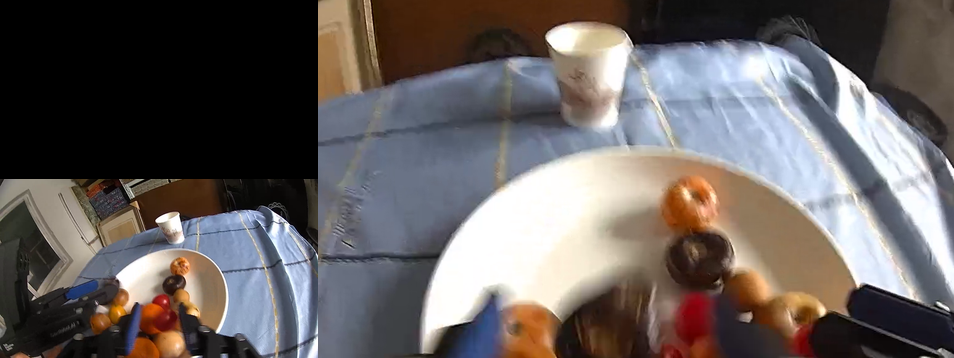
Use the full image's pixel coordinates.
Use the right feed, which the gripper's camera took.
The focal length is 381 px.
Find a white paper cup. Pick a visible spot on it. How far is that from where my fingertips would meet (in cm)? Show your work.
Where the fingertips would meet: at (604, 296), depth ≈ 13.1 cm
White paper cup: at (588, 74), depth ≈ 31.4 cm
Ahead = object depth − fingertip depth = 31.4 − 13.1 = 18.3 cm
Right of the fingertips ≈ -1.5 cm
Down from the fingertips ≈ -14.0 cm
Distance = √(ahead² + right² + down²) = √(18.3² + (-1.5)² + (-14.0)²) = 23.1 cm
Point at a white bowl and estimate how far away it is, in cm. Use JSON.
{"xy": [586, 222], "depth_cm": 26.2}
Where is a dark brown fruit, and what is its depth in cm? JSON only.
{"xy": [611, 346], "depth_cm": 10.3}
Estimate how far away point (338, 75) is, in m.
0.901
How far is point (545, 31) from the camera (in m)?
1.075
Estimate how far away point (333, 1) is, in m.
0.786
